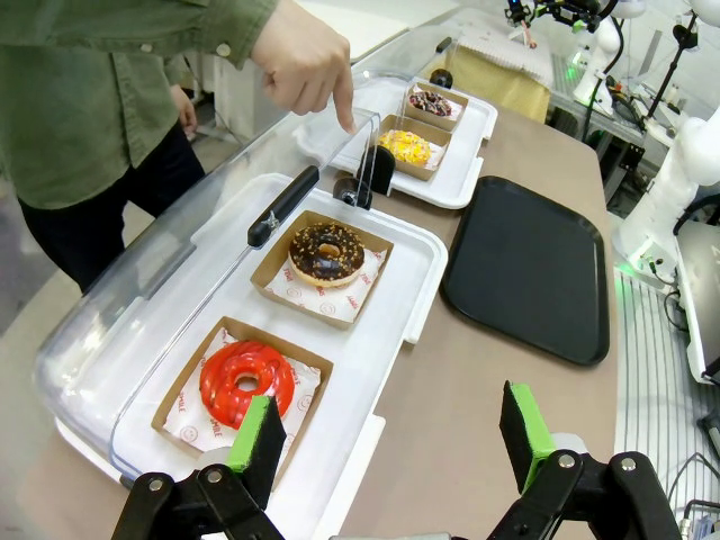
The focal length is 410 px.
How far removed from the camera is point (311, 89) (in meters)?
0.305

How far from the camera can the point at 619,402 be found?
2.032 feet

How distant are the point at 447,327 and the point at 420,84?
62.5 cm

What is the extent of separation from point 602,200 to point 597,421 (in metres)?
0.544

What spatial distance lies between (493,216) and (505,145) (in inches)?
11.51

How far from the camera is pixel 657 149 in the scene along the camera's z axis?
5.119ft

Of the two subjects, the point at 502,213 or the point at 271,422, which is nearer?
the point at 271,422

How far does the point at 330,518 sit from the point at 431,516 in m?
0.100

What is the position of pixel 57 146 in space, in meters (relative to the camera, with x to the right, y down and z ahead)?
(-0.391, -0.182, 0.383)

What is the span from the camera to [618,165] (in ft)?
5.734

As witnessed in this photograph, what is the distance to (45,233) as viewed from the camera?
0.486 m

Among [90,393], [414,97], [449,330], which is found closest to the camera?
[90,393]

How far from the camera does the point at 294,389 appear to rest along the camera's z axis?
1.258 ft

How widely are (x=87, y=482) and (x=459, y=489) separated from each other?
1.240ft

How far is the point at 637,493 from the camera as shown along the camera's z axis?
71 mm

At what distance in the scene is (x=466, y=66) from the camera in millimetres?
1346

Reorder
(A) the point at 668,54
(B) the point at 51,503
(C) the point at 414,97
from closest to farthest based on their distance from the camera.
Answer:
(B) the point at 51,503 < (C) the point at 414,97 < (A) the point at 668,54

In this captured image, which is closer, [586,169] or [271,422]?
[271,422]

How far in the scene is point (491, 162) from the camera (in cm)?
77.3

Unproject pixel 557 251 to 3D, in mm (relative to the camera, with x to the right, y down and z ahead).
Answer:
(316, -66, 626)

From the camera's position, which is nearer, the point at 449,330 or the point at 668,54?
the point at 449,330

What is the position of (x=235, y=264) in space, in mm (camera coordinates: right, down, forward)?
(-163, -32, 482)

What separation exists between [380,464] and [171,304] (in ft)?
0.980
